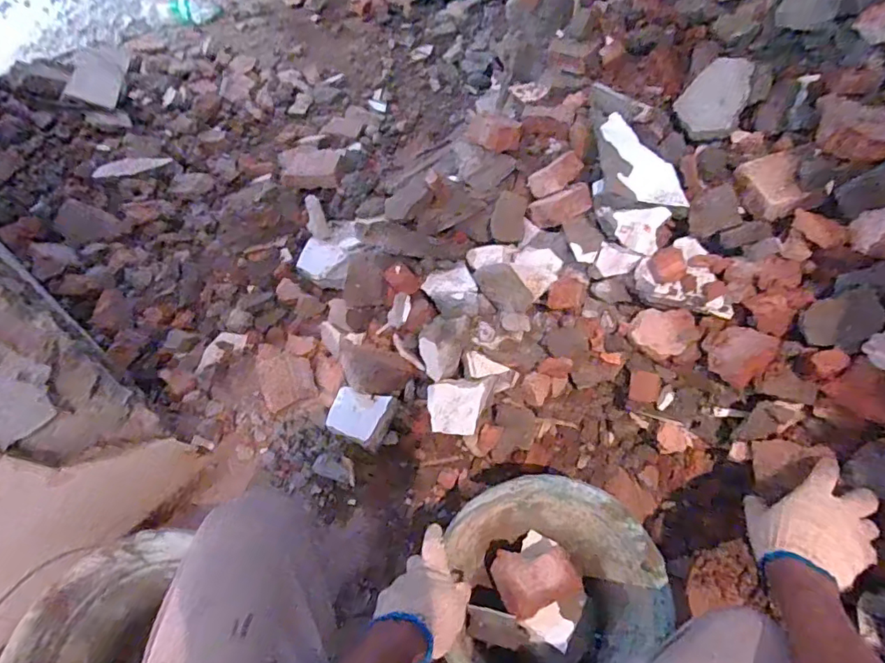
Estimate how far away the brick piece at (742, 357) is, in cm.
70.5
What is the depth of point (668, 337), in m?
0.73
